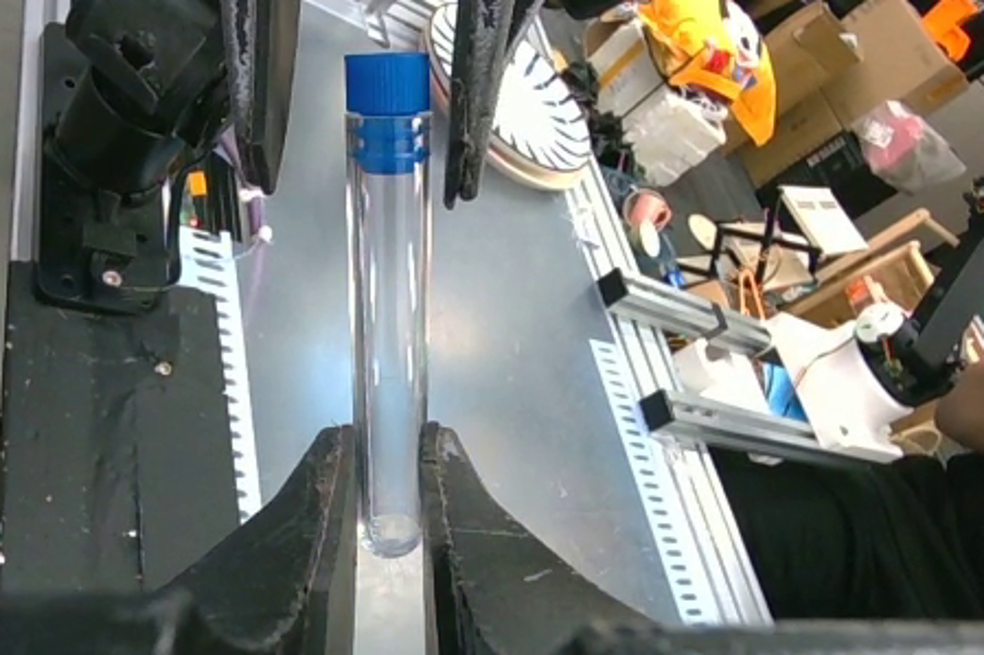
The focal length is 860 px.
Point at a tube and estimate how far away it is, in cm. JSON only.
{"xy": [388, 84], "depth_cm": 12.0}
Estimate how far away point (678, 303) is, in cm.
81.7
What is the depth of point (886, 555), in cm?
93.0
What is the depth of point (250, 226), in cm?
54.4
